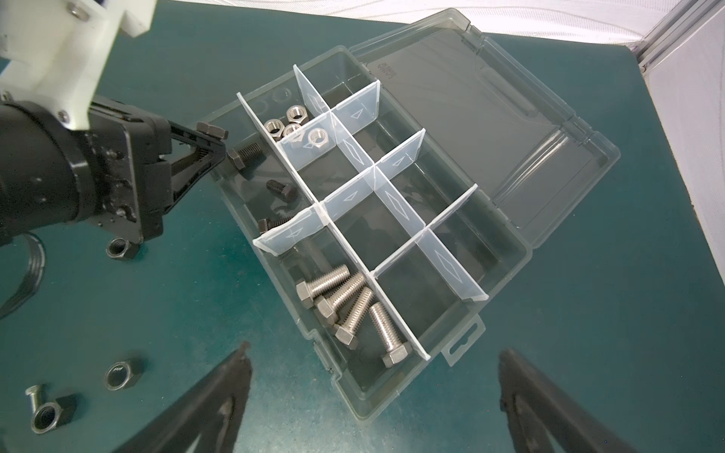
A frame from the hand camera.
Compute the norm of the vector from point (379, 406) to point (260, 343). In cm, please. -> 12.2 cm
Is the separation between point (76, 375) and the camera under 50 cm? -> yep
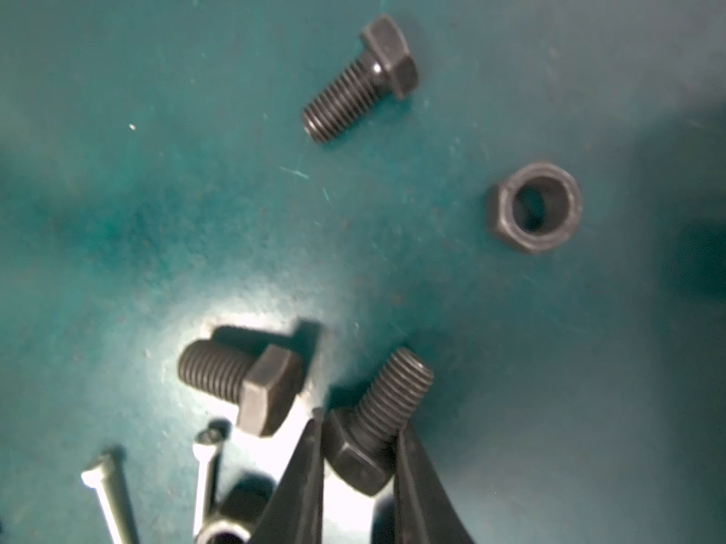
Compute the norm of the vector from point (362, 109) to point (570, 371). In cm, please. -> 9.7 cm
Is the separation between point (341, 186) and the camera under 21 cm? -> yep
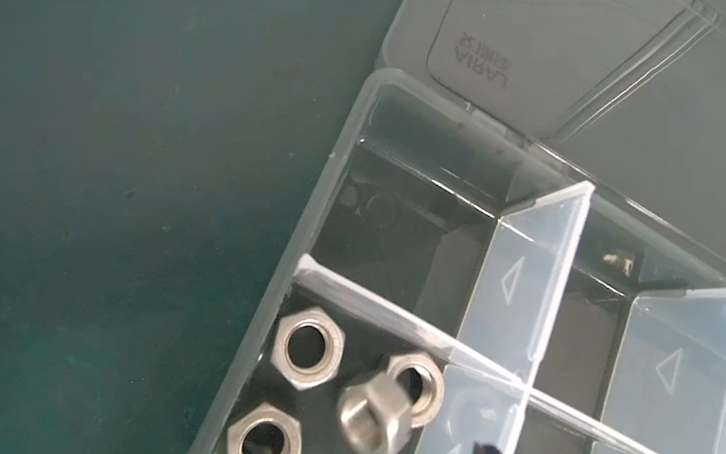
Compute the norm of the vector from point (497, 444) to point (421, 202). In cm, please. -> 8.8 cm
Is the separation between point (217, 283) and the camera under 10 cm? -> nope
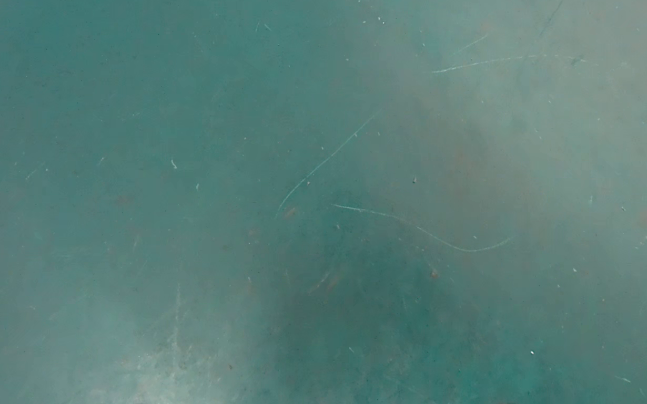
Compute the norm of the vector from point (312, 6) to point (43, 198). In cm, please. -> 19.3 cm
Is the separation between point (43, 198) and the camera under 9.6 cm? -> nope
